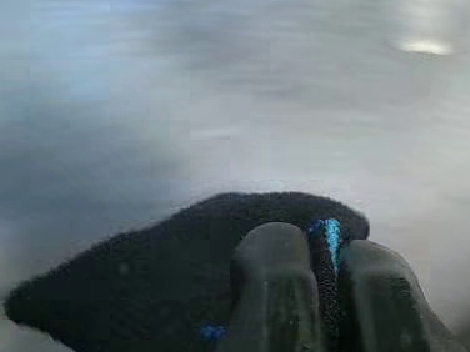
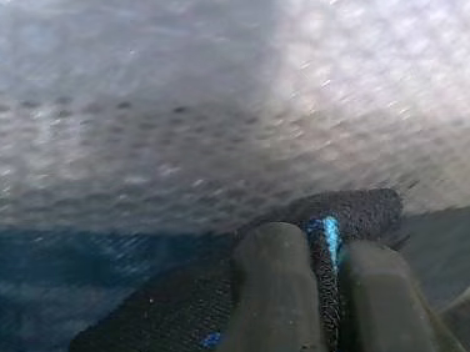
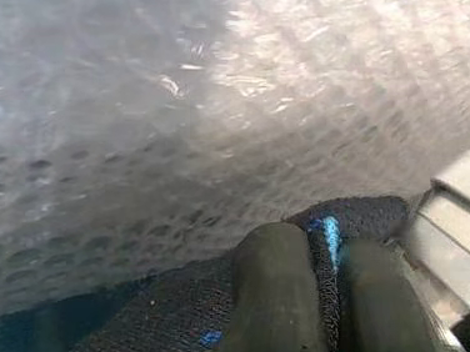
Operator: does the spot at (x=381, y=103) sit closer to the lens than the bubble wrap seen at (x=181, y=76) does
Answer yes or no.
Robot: no
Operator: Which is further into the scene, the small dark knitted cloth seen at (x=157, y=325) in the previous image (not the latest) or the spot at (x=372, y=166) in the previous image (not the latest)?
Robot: the spot at (x=372, y=166) in the previous image (not the latest)
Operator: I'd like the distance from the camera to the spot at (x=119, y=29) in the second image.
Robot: 11.3 cm
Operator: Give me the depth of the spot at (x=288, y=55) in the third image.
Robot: 11.3 cm
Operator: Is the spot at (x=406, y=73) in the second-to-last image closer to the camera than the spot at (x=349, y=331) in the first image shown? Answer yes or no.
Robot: no
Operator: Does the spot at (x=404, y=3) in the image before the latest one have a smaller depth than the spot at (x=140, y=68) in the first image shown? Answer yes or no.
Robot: yes
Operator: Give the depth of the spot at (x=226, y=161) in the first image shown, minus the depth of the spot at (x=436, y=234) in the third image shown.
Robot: 6.7 cm
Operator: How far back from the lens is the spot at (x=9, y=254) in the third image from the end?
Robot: 15.3 cm
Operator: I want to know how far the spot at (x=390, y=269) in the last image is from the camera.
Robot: 7.5 cm
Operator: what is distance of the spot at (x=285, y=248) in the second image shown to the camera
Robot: 8.2 cm
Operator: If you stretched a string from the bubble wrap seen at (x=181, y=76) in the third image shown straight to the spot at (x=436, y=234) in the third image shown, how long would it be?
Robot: 6.1 cm
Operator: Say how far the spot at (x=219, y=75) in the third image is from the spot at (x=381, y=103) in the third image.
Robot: 6.1 cm
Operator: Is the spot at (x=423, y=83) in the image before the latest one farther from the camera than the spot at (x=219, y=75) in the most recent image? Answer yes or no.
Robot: yes
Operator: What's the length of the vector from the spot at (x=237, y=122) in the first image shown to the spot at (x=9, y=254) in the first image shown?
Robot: 7.9 cm
